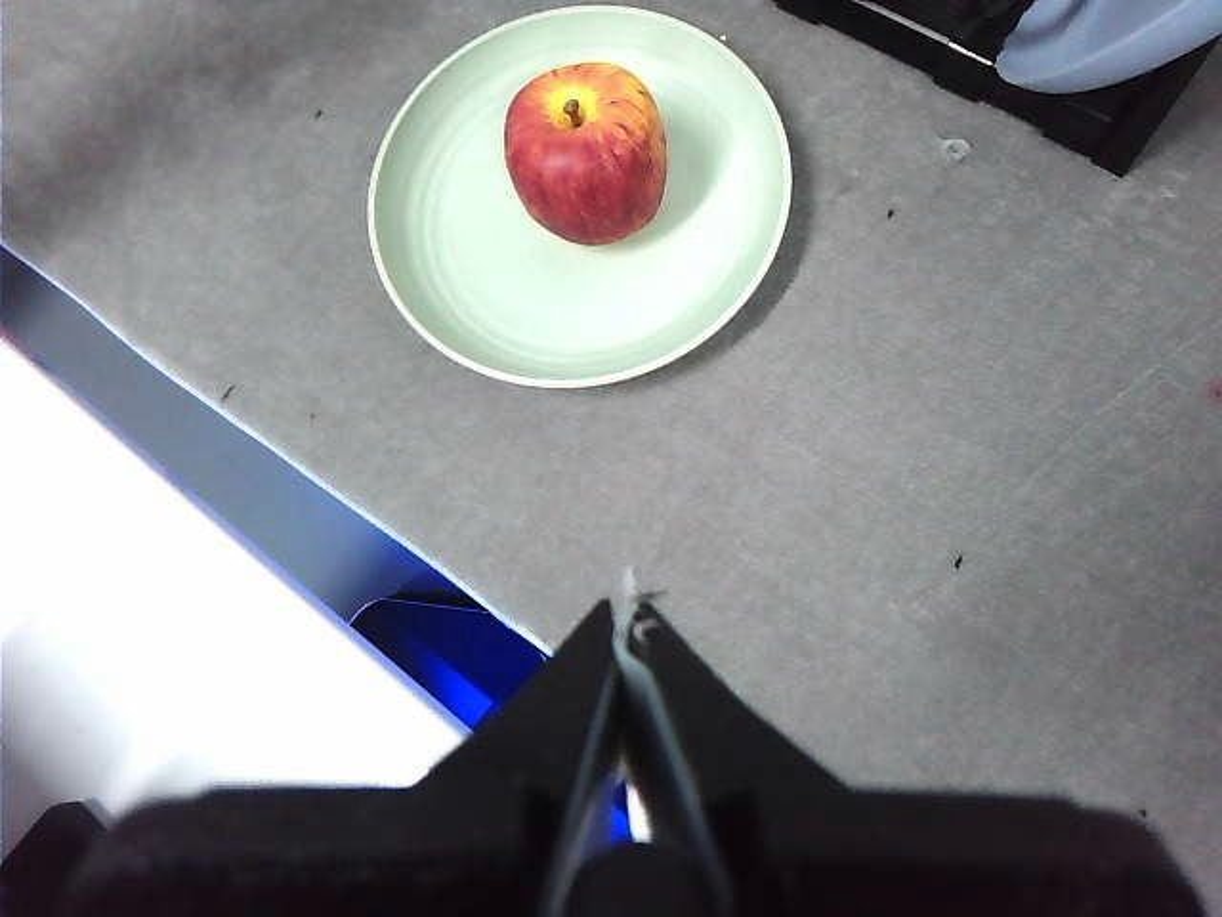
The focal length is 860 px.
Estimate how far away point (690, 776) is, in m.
0.082
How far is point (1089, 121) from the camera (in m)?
0.388
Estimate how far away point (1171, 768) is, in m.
0.332
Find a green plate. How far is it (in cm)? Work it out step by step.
Location: (520, 304)
Endpoints: (373, 245), (787, 148)
Apparent size = √((787 − 373)² + (245 − 148)²) = 425 px
True size ≈ 20.0 cm
Depth = focal length × true size ÷ apparent size = 860 × 20.0 ÷ 425 = 40.5 cm
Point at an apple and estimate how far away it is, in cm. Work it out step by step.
Location: (583, 125)
Endpoints: (505, 153), (665, 153)
Apparent size = 665 − 505 = 160 px
True size ≈ 6.9 cm
Depth = focal length × true size ÷ apparent size = 860 × 6.9 ÷ 160 = 37.1 cm
